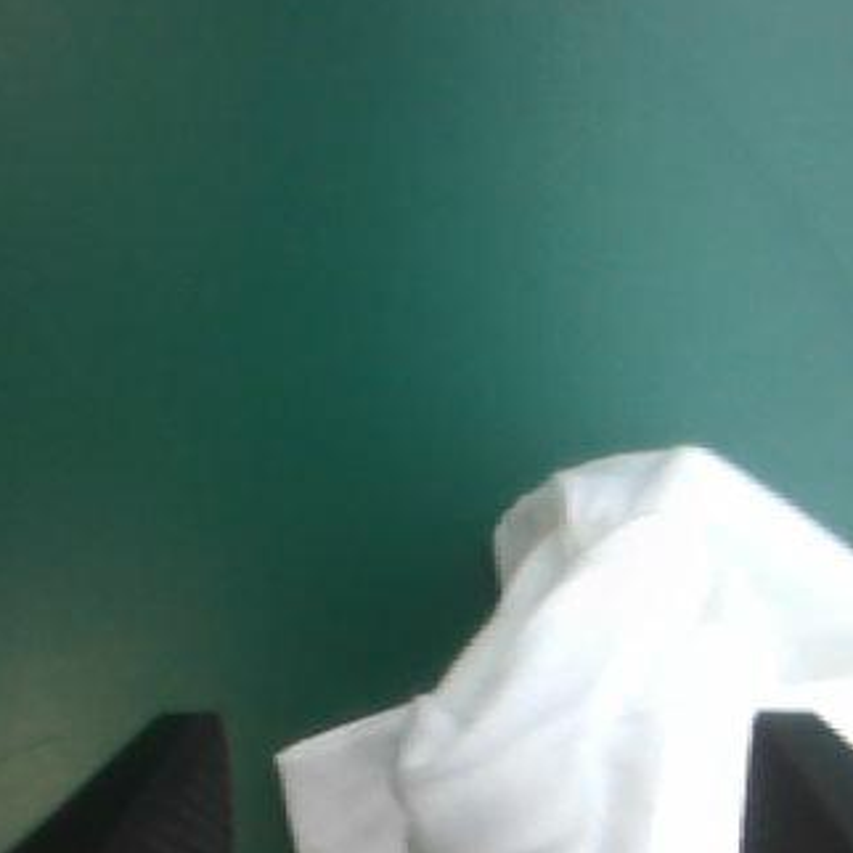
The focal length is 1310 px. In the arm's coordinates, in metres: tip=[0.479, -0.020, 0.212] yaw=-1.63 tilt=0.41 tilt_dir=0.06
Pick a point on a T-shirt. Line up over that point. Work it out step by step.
T-shirt: pixel (605, 790)
Going straight down, the gripper lands at: (527, 661)
Gap right in the picture ≈ 0.013 m
Gap up in the picture ≈ -0.022 m
Picture right, in the arm's axes = (cos(yaw), sin(yaw)) = (cos(-1.63), sin(-1.63)) = (-0.059, -0.998)
Picture up, in the arm's axes = (-sin(yaw), cos(yaw)) = (0.998, -0.059)
Move = gap right · picture right + gap up · picture up = 0.013 · (-0.059, -0.998) + (-0.022) · (0.998, -0.059) = (-0.023, -0.012) m
New position = tip + move = (0.479, -0.020) + (-0.023, -0.012) = (0.456, -0.032) m
Distance to move = √((-0.023)² + (-0.012)²) = 0.026 m
Lined up already (within 0.02 m)? 0.026 ≥ 0.02, so no
